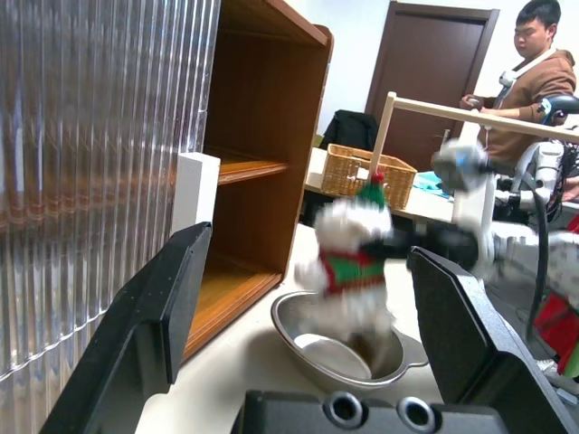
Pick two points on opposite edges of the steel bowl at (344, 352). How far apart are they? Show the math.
Physical size ≈ 12.2 cm
Edge pixels: (273, 321), (400, 377)
Size in the image = sqrt((400 - 273)^2 + (377 - 321)^2) = 139 px
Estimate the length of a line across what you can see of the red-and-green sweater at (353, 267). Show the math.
Physical size ≈ 5.0 cm
Edge pixels: (326, 273), (384, 262)
Size in the image = sqrt((384 - 326)^2 + (273 - 262)^2) = 59 px
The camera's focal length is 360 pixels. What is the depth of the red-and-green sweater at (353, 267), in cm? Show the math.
Depth = focal length * physical size / size in the image = 360 * 5.0 / 59 = 30.5 cm
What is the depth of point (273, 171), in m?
0.39
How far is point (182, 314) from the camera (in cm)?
8.0
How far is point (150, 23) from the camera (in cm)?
18.1
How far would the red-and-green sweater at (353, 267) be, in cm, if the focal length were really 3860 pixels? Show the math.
Depth = focal length * physical size / size in the image = 3860 * 5.0 / 59 = 327.1 cm
